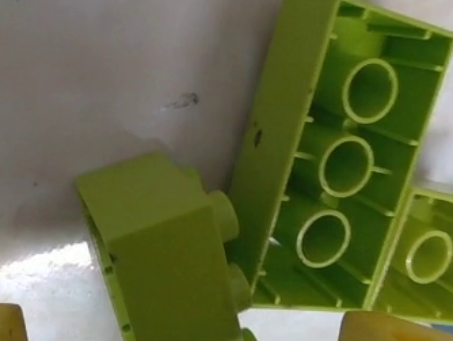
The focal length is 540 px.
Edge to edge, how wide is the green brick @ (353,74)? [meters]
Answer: 0.036 meters
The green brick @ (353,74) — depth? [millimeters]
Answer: 104 millimeters
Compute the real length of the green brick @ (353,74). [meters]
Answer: 0.063 meters
